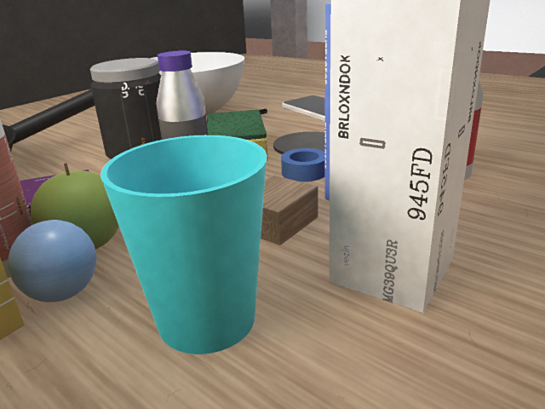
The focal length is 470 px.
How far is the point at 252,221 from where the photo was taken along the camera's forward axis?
25.0 cm

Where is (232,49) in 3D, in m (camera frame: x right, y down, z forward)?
(-0.106, -0.412, 1.255)

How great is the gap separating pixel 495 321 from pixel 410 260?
64 mm

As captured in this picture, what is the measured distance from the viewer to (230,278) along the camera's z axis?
0.254 metres

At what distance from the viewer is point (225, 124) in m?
0.572

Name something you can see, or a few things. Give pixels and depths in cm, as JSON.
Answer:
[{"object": "block", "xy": [287, 208], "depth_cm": 37.7}, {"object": "cup", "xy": [193, 233], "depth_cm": 22.9}, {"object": "ball", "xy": [52, 261], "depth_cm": 29.8}]

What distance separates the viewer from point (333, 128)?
0.930ft

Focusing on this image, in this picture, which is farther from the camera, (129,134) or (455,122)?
(129,134)

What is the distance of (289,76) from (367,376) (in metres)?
0.810

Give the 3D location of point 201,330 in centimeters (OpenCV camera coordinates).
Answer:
(-4.0, 7.1, 26.6)

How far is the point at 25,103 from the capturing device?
88.5cm

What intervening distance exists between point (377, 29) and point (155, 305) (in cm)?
19.2

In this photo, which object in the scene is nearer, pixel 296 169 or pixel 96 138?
pixel 296 169

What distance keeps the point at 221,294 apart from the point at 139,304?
94 millimetres

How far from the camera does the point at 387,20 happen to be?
242mm

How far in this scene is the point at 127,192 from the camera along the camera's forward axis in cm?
22.2

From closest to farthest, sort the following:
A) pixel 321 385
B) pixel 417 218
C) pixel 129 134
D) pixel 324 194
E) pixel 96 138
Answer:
pixel 321 385 < pixel 417 218 < pixel 324 194 < pixel 129 134 < pixel 96 138

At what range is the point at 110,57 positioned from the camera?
0.994 meters
